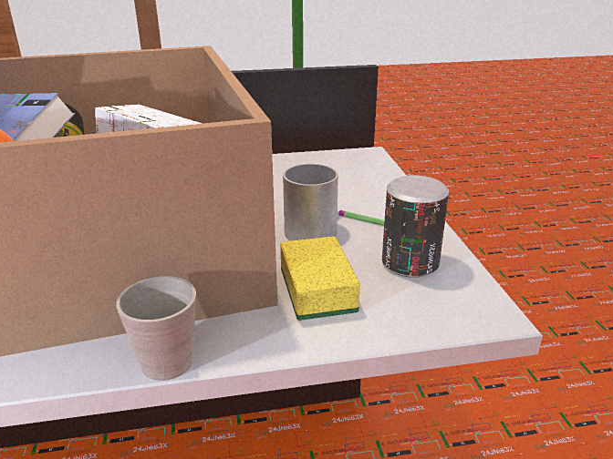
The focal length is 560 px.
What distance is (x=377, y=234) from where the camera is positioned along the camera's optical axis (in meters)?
0.793

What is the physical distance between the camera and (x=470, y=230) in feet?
7.852

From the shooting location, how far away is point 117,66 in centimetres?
83.9

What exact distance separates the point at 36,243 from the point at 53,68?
0.395 metres

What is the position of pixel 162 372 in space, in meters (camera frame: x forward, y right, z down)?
(0.534, -0.137, 0.136)

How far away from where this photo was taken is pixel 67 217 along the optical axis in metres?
0.526

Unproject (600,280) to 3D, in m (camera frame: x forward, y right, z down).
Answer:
(2.054, 1.085, 0.190)

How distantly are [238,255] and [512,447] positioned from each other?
112.6 cm

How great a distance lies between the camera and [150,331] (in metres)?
0.501

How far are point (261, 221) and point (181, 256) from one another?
0.294 feet

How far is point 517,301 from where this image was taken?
6.374 feet

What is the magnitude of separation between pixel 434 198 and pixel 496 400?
3.608ft

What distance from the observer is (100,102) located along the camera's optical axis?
0.855 metres

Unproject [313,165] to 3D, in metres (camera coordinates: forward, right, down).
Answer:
(0.785, 0.010, -0.091)

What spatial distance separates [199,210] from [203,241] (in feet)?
0.119

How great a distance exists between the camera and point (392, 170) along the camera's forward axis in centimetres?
99.6

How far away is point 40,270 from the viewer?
1.781 ft
